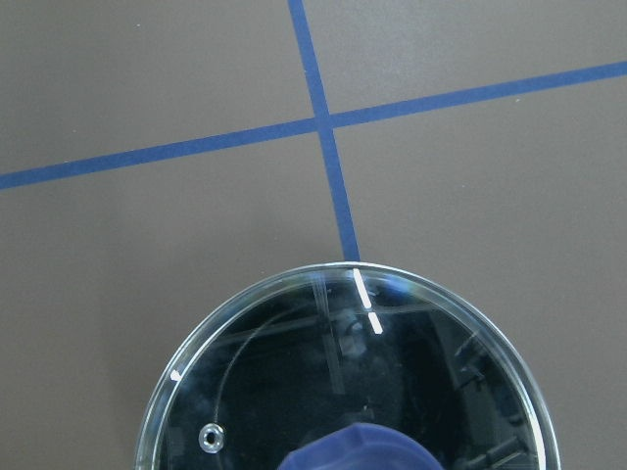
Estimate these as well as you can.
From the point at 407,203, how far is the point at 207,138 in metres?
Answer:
0.139
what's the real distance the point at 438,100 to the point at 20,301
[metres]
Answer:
0.301
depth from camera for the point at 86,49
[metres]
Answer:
0.313
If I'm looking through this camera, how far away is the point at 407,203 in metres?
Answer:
0.297
